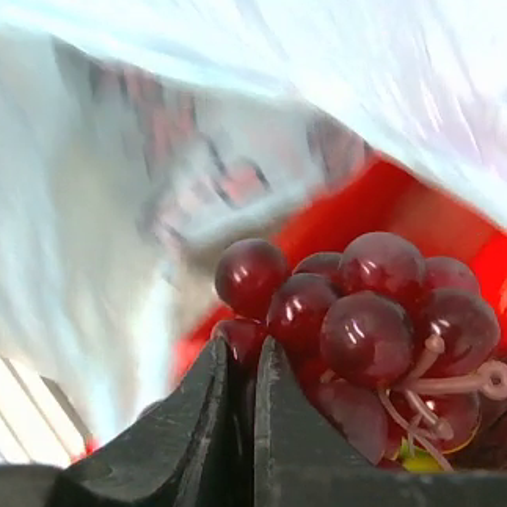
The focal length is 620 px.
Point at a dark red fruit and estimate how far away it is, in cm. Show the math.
Position in the image: (250, 273)
Edges: (231, 306), (268, 242)
Span in pixels = √((268 − 231)² + (306 − 242)²) = 74 px
True span ≈ 1.9 cm
Depth = focal length × true span / span in pixels = 620 × 1.9 / 74 = 15.9 cm
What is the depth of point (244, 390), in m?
0.122
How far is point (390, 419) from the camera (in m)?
0.146
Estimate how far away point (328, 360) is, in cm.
14.0
